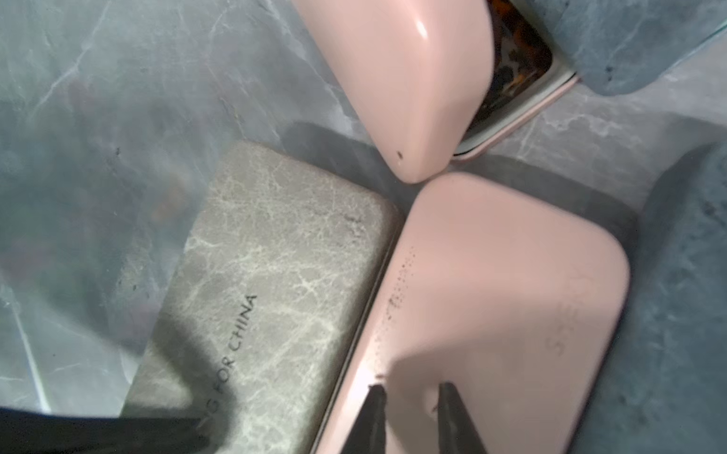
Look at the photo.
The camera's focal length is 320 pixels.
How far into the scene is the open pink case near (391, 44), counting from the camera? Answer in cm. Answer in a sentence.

The camera sees the open pink case near (391, 44) at a depth of 7 cm.

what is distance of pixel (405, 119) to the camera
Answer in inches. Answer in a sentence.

The depth of pixel (405, 119) is 3 in.

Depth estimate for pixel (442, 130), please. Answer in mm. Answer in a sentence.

Along the camera's viewing axis, pixel (442, 130) is 83 mm out.

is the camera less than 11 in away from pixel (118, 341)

yep

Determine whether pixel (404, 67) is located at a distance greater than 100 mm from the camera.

nope

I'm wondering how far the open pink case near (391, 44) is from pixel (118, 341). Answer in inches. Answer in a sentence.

Measured point to point, pixel (118, 341) and the open pink case near (391, 44) are 7 in apart.

